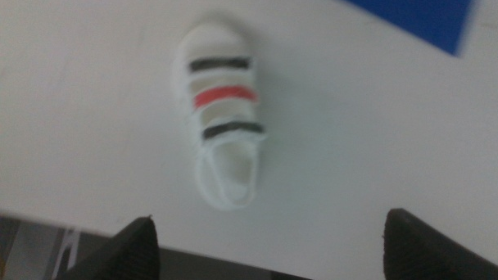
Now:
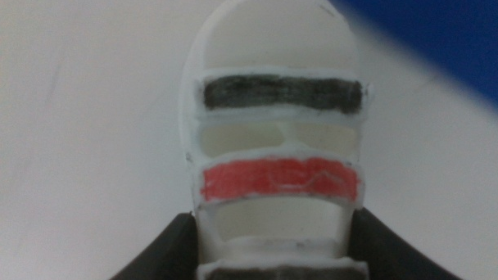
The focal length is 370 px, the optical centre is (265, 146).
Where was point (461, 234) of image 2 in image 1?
[418, 124]
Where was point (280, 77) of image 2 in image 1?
moved
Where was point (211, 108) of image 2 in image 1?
moved
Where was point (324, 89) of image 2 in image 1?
moved
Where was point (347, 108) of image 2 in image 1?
moved
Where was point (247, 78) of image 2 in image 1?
moved
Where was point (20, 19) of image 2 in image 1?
out of view
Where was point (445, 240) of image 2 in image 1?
[409, 129]
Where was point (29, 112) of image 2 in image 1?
[132, 50]
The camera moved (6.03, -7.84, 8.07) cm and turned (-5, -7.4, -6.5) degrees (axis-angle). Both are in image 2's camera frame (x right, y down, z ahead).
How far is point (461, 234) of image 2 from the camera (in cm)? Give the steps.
In image 1: (418, 124)
Lens distortion: small
Corrected for the turn = (418, 124) rotated by (5, 7.4, 6.5) degrees = (482, 111)
Disparity in y = 111 - 234 = -123 px
Pixels from centre = 111 - 146 = -35 px
Depth = (focal length * move down - pixels from centre * move ahead) / disparity = (370 * (-7.84) - (-35) * 8.07) / (-123) = (-2900.8 - (-282.45)) / (-123) = -2618.35 / (-123) = 21.3 cm
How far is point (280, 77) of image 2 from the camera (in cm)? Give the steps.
In image 1: it moved, so can't triangulate
Depth ~ 9.0 cm
